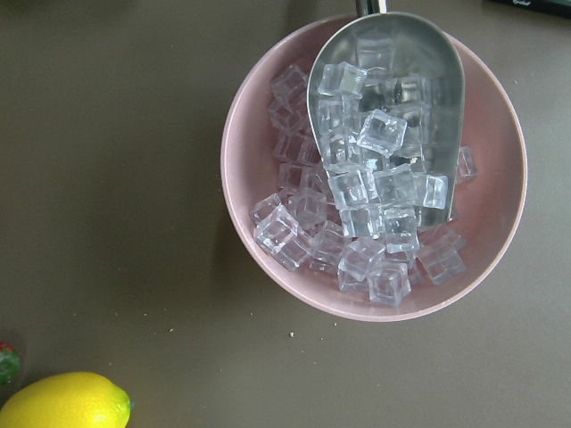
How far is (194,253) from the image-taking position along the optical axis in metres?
0.344

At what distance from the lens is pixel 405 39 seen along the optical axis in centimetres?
26.5

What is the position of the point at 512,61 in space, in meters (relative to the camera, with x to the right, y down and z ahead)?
(0.211, -0.141, 0.384)

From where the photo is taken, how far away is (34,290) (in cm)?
33.0

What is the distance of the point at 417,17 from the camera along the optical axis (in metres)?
0.249

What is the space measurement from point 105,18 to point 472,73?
302 millimetres

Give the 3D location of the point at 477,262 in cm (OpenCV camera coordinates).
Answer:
(12.7, 3.3, 27.4)

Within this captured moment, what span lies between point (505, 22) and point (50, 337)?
486mm

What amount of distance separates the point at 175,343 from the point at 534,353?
0.310 m

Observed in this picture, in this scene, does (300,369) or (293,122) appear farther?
(300,369)

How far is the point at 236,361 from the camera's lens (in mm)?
338

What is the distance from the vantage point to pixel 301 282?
0.931ft

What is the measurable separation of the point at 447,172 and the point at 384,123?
0.178 ft

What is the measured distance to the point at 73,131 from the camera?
0.345 metres

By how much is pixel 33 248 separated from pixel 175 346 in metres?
0.140

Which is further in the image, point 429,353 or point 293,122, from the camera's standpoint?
point 429,353

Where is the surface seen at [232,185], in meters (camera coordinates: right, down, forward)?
(-0.035, -0.017, 0.265)

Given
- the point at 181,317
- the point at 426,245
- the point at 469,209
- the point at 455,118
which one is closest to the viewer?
the point at 455,118

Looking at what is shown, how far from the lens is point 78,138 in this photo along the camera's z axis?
0.344 meters

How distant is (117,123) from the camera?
0.348 meters

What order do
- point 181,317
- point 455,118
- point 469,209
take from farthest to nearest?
1. point 181,317
2. point 469,209
3. point 455,118

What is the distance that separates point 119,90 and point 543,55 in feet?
1.276

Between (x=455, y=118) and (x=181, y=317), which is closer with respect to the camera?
(x=455, y=118)
